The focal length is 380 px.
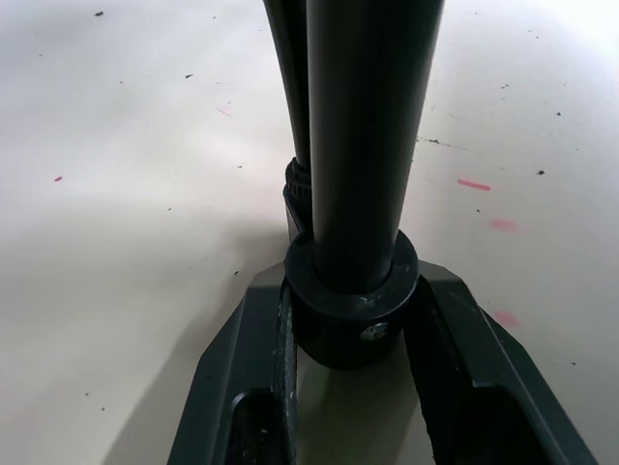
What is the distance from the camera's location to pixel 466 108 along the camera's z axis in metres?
0.161

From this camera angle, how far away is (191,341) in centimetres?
9.5

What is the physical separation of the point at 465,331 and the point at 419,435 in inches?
1.25

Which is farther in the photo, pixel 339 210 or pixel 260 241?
pixel 260 241

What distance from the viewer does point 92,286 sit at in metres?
0.105

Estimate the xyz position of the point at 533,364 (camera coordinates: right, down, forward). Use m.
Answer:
(0.037, 0.022, 0.063)

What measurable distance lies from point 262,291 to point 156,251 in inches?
2.09

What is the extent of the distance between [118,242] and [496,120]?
0.149 metres

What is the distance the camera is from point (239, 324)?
6.7 cm

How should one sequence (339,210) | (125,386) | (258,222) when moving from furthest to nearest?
(258,222) > (125,386) > (339,210)

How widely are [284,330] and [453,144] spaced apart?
4.46 inches

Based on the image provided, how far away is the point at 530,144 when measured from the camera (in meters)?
0.147

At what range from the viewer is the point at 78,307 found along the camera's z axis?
0.101 metres

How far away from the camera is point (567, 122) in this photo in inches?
6.11

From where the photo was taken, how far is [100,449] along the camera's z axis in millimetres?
81

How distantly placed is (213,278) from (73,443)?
0.048 m

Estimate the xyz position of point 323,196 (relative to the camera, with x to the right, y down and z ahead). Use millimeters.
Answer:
(2, -6, 62)

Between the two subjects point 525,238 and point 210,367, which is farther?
point 525,238

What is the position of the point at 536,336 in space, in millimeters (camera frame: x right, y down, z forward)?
(58, 27, 97)

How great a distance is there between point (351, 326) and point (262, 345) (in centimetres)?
1.7

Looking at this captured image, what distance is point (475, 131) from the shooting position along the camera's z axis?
153 mm

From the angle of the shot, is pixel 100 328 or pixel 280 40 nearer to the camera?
pixel 280 40

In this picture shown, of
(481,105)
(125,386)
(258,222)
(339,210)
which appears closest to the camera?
(339,210)
